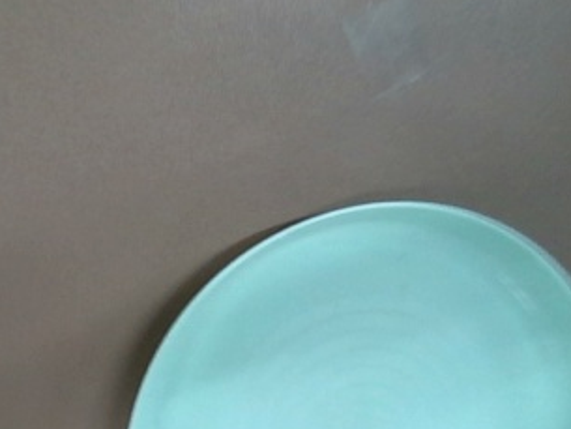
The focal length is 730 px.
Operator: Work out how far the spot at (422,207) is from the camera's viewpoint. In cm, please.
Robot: 26.2
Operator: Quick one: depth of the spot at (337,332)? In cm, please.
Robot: 26.4
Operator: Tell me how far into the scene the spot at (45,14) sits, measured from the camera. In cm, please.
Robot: 22.4
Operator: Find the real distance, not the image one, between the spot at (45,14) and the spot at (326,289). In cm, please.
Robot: 13.1
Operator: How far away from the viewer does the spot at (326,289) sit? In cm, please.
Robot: 26.0
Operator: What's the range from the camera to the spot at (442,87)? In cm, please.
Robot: 26.7
